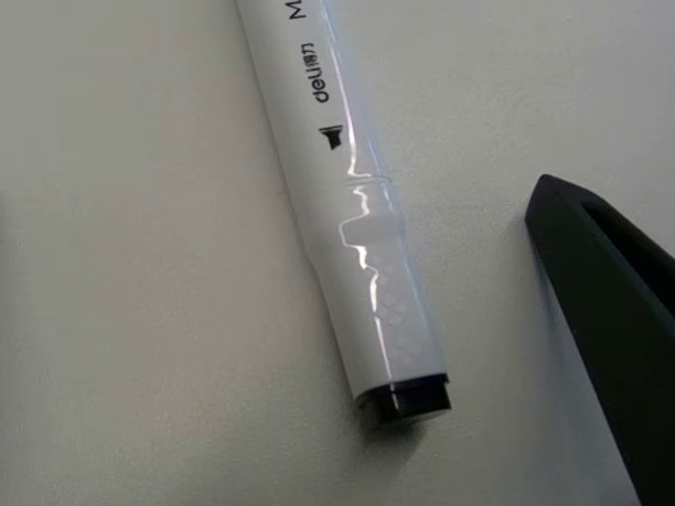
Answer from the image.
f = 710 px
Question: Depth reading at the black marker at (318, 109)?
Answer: 4.8 inches.

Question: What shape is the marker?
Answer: It is a long, roughly cylindrical stick.

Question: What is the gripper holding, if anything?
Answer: Nothing

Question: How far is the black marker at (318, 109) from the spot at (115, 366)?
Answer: 2.2 inches.

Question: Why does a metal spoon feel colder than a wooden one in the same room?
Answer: Metal conducts heat away from your hand faster than wood does.

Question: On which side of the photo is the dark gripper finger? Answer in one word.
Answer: Right

